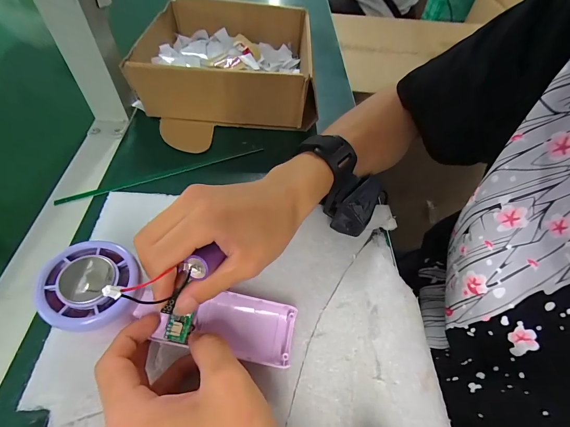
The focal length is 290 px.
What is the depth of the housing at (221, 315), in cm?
21.1
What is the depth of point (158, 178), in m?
0.319
